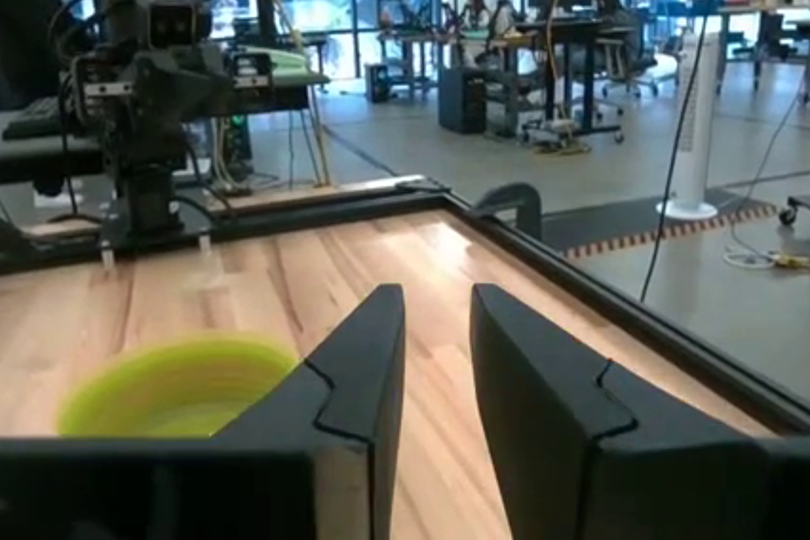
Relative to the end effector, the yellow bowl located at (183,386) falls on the left.
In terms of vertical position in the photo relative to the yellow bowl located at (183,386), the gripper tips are further up.
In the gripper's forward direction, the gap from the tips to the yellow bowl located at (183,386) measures 197 mm.
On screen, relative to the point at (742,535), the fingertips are higher.
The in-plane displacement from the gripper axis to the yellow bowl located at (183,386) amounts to 128 mm left and 169 mm down.
